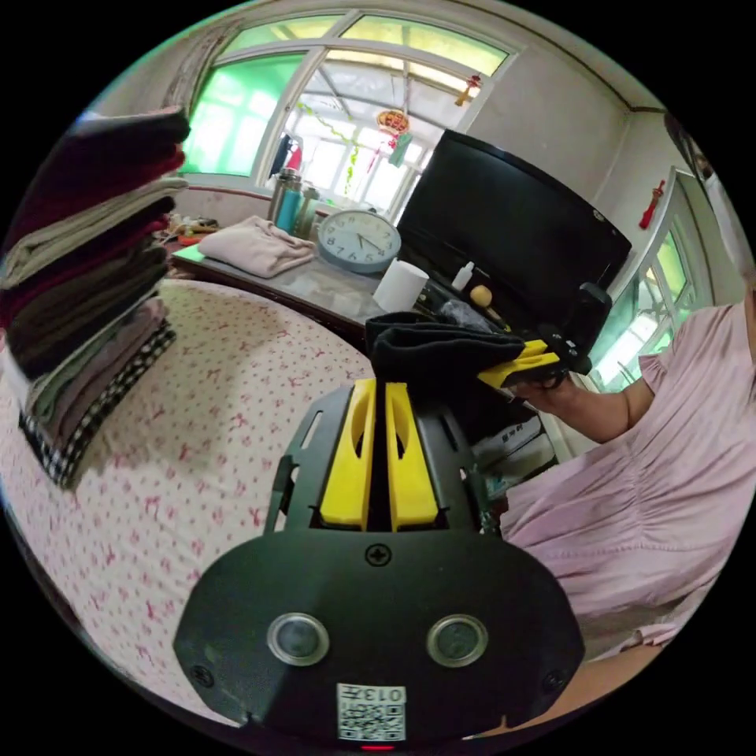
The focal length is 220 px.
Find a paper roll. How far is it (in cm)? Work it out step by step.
Pixel: (400, 287)
Edge pixels: (381, 278), (417, 298)
Span in pixels = sqrt((417 - 381)**2 + (298 - 278)**2) = 41 px
True span ~ 14.9 cm
Depth = focal length * true span / span in pixels = 220 * 14.9 / 41 = 80.0 cm
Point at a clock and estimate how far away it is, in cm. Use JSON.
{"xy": [350, 240], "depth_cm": 95.2}
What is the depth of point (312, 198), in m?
0.907
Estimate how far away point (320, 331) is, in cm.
64.2
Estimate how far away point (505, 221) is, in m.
0.791
